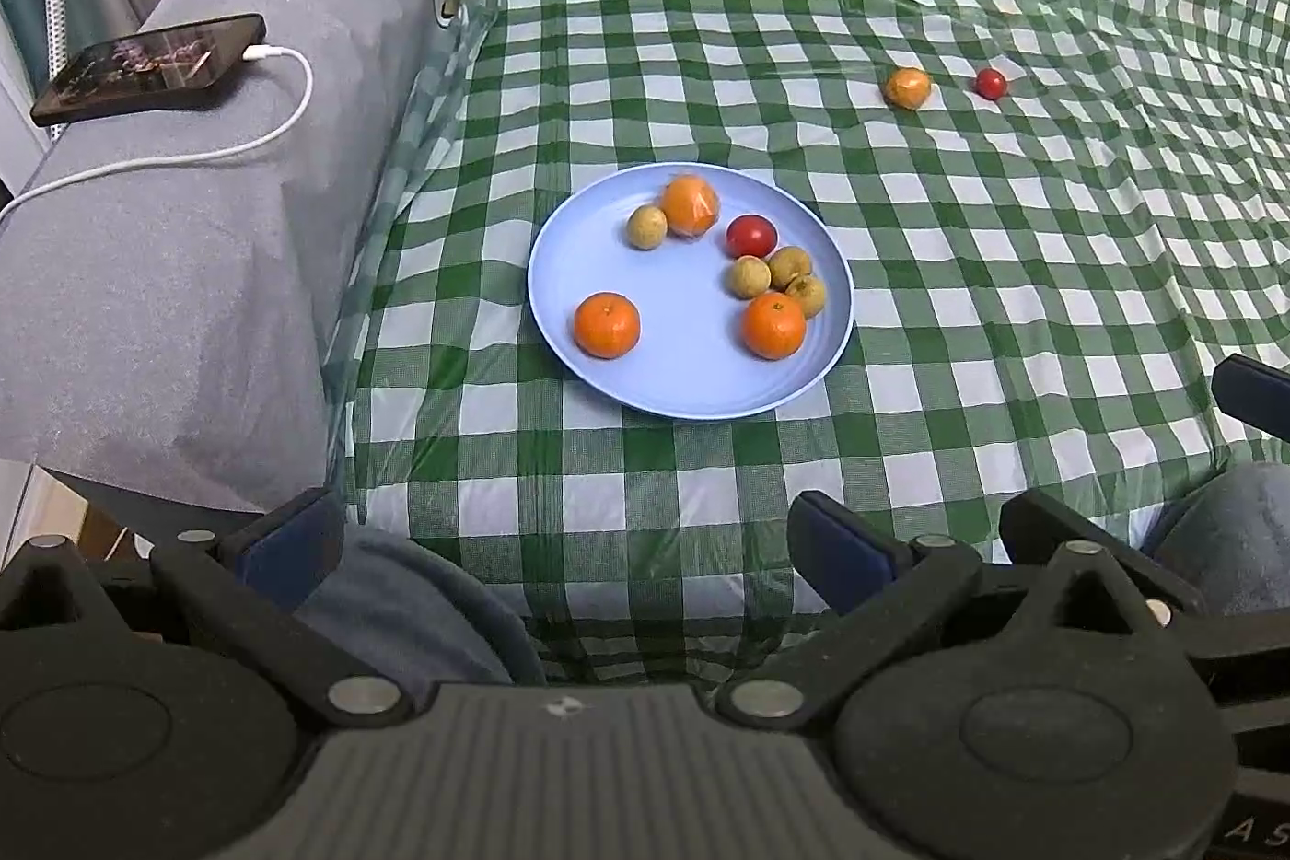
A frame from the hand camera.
Given a maximum jaw aperture of 7 centimeters, is the orange fruit at (606, 319) too wide to be grasped between the jaws?
Options: Yes | No
Answer: No
right or left: where does the blue plate at (688, 366) have to go to get to the black phone?
Options: right | left
Answer: left
Which direction, right or left, gets the orange fruit at (606, 319) over to the black phone?
Options: left | right
Answer: left
Which direction on screen, down or up, brings the black phone to the orange fruit at (606, 319)?
Options: down | up
Answer: down
Down or up: in the picture, where is the blue plate at (688, 366) compared with the black phone?
Options: down | up
Answer: down
